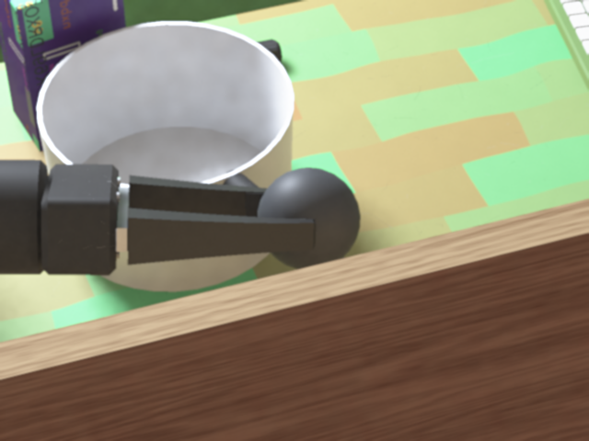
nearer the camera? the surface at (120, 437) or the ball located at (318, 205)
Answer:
the surface at (120, 437)
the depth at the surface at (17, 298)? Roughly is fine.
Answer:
1.2 m or so.
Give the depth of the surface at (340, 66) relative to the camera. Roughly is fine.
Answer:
1.4 m, roughly.
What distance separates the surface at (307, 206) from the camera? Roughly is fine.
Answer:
Approximately 0.8 m.
